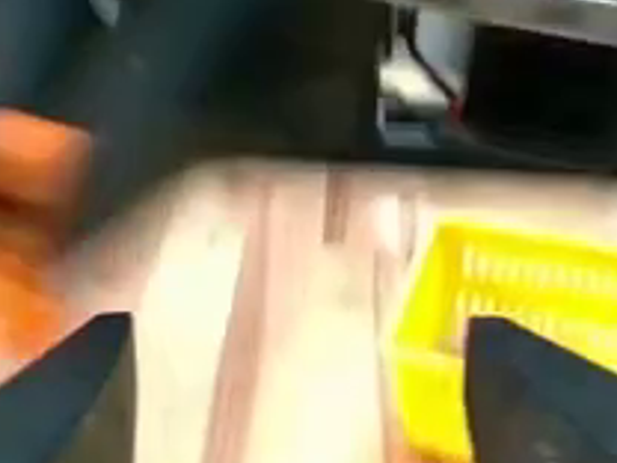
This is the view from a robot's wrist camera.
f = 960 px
[request] What is the Euclidean distance between the point at (259, 194) and the point at (232, 443)? In centimetres, please.
[reply] Close to 21.3 cm.
[request] Roughly how far is the point at (378, 274) from the point at (247, 206) in the actual scene? In centimetres, please.
[reply] My estimate is 10.0 cm.
[request] Please report the distance between the lens and the point at (455, 336). In centimetres, please.
[reply] The point at (455, 336) sits about 45.8 cm away.
[request] What's the distance to the point at (152, 158) from the camera position? In centimetres, please.
[reply] It's 13.1 cm away.
[request] So how far away from us is the point at (378, 274) in this picture? In centimetres, please.
[reply] 52.1 cm, roughly.
